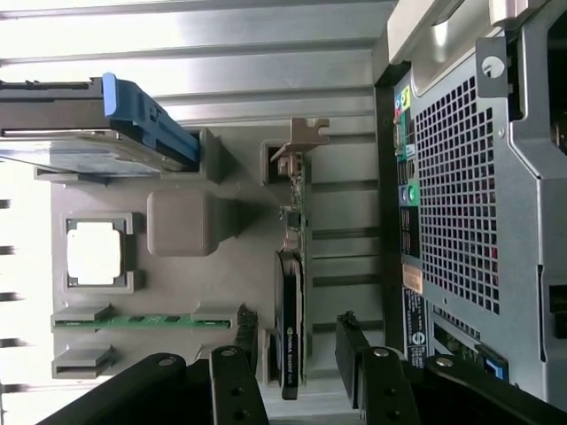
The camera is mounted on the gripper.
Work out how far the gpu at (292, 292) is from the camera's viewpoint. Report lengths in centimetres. 21.4 cm.
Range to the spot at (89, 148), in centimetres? About 16.6 cm from the camera.
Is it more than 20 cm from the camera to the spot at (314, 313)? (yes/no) Yes
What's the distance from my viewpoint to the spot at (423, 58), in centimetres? That's 22.2 cm.
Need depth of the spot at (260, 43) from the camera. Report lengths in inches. Approximately 11.5 in.
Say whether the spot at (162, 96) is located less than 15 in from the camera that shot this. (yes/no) Yes
